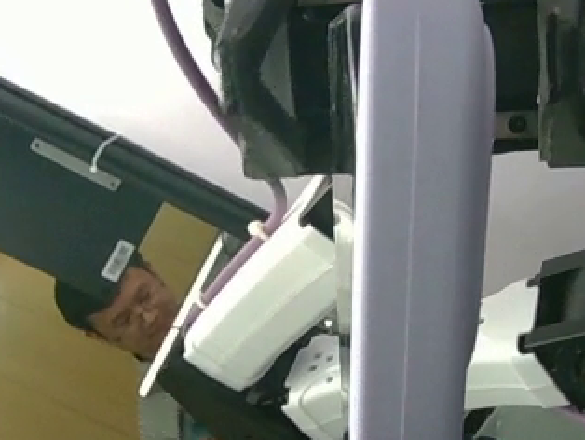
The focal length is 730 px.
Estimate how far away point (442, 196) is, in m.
0.073
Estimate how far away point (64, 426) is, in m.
3.494
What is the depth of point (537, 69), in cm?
22.3
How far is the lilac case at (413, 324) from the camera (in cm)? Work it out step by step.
Real size ≈ 1.3 cm
Edge pixels: (352, 323), (475, 326)
Apparent size = √((475 - 352)² + (326 - 323)²) = 123 px
Distance from the camera = focal length · real size / apparent size = 730 · 1.3 / 123 = 7.7 cm
